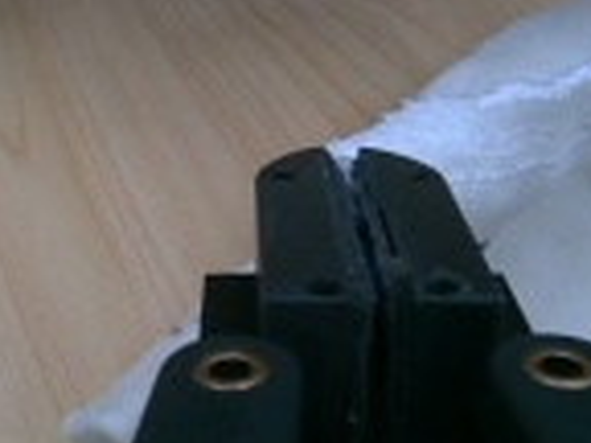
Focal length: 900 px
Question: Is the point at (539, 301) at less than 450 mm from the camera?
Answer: Yes.

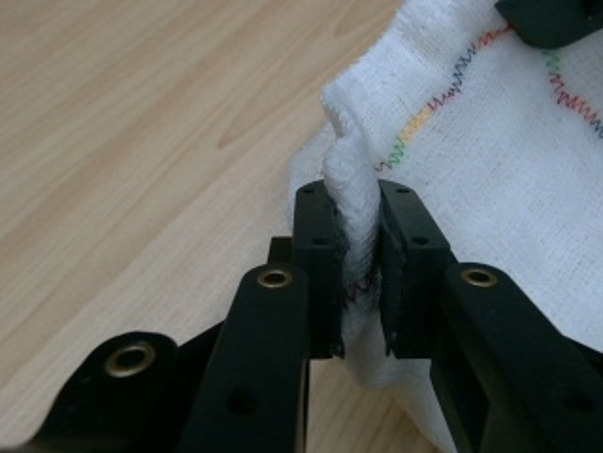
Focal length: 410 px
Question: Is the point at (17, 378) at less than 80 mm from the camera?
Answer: No.

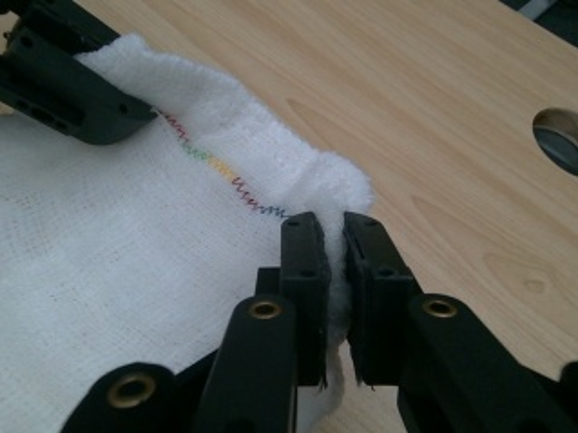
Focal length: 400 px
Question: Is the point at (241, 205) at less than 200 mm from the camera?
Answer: Yes.

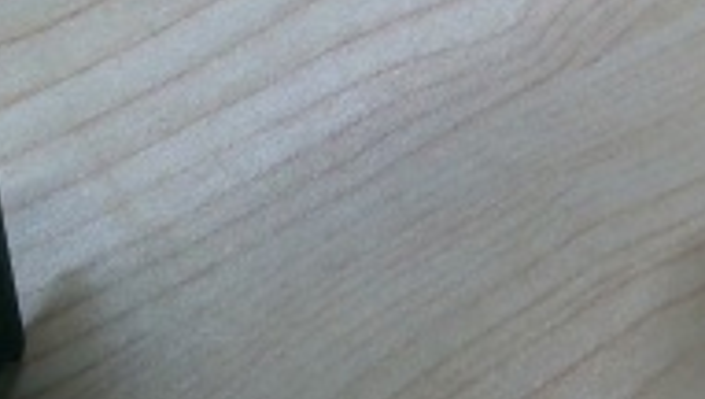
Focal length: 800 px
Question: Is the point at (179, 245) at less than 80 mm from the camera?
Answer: No.

